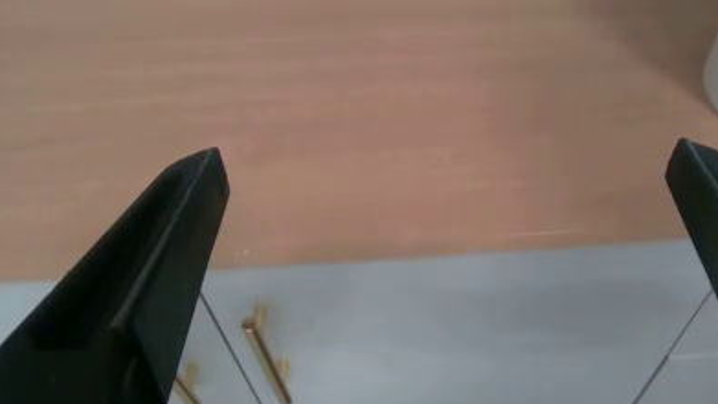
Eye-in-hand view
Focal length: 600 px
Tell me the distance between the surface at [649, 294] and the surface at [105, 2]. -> About 50.1 cm apart.
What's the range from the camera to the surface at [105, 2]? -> I'd say 53.8 cm.
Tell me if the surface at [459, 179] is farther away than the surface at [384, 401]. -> Nope.
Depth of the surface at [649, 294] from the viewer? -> It's 38.9 cm away.
